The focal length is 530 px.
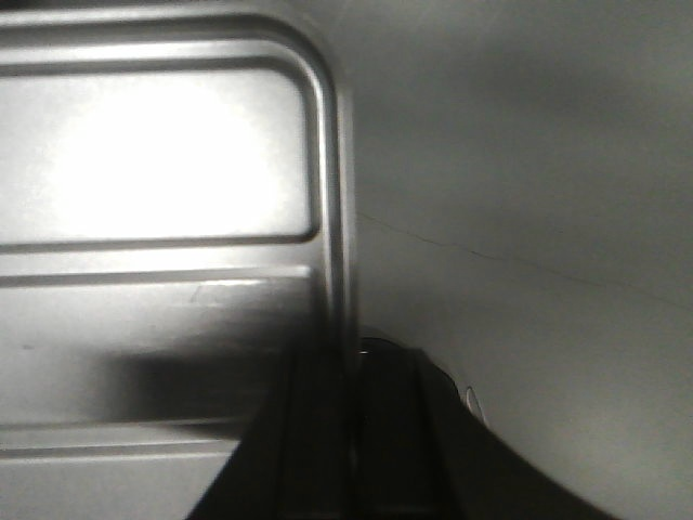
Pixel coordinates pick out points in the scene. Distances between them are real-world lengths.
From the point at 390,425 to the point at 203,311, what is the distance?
0.173ft

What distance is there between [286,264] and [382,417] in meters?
0.041

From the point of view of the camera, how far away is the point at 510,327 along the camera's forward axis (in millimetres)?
921

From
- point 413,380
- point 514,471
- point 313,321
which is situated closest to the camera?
point 514,471

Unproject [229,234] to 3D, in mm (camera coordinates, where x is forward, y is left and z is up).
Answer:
(114, 25, 2)

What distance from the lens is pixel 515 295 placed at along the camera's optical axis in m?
0.916

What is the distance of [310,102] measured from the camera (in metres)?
0.107

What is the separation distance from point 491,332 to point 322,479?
896 mm

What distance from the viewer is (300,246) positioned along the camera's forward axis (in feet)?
0.375

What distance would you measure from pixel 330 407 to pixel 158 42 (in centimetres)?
7.4

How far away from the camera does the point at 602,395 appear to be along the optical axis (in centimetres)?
93.2

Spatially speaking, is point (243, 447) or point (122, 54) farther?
point (122, 54)

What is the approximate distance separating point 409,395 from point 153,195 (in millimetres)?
66

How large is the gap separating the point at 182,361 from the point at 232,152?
1.93 inches

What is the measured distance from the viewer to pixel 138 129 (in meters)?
0.110

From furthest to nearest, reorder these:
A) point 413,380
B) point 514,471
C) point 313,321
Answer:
point 313,321 → point 413,380 → point 514,471

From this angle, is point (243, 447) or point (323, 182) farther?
point (323, 182)

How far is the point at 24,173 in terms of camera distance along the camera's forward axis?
0.366 feet

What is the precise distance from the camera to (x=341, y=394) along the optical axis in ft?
0.301

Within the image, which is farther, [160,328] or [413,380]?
[160,328]

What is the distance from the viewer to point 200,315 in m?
0.119

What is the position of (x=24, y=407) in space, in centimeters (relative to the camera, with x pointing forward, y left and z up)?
(12.5, 7.4, -3.8)

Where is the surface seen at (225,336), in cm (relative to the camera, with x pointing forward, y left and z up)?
(12.0, 2.7, -2.1)
